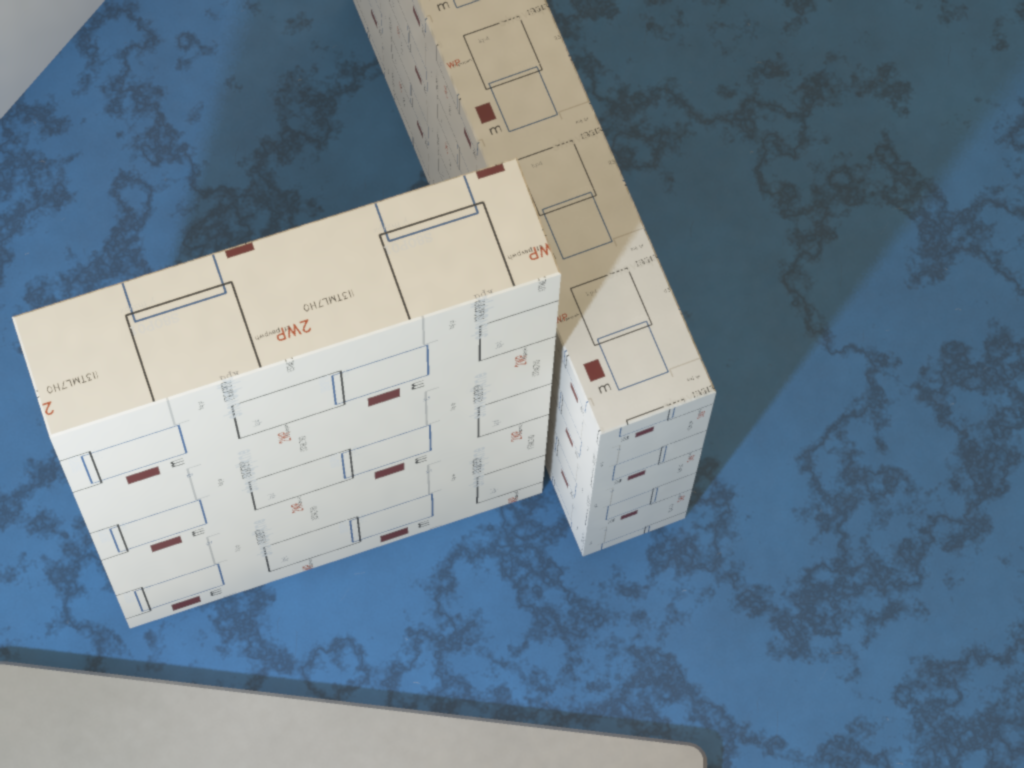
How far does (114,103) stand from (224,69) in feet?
0.18

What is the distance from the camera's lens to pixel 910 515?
56.70 inches

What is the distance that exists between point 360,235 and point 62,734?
1.119 ft

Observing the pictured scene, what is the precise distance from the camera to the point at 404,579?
142.6 cm

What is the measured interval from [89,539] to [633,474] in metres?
0.27

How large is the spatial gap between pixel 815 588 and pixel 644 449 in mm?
168

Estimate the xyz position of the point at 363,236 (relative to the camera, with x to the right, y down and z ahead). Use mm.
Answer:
(-57, -56, 1168)

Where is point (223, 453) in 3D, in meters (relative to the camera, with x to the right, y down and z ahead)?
(-0.116, 0.028, 1.227)

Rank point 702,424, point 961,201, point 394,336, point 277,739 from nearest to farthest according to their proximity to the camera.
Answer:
point 394,336 < point 702,424 < point 277,739 < point 961,201

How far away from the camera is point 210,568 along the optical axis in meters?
1.37

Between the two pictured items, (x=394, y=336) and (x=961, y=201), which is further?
(x=961, y=201)

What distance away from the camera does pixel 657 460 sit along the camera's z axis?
4.345 feet

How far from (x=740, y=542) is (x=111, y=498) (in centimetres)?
33.8

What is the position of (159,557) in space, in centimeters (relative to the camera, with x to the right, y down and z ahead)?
(-15.3, 7.5, 132.9)

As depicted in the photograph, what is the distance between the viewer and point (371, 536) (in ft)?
4.63

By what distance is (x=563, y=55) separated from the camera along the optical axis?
130.7 cm

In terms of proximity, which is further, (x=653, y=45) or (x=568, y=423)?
(x=653, y=45)

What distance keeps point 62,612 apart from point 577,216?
324 millimetres

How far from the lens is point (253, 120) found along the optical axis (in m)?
1.50

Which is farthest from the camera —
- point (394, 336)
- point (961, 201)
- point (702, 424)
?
point (961, 201)

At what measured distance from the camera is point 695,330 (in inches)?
57.80

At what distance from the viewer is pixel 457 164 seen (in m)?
1.37

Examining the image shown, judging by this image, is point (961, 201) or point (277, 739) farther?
point (961, 201)
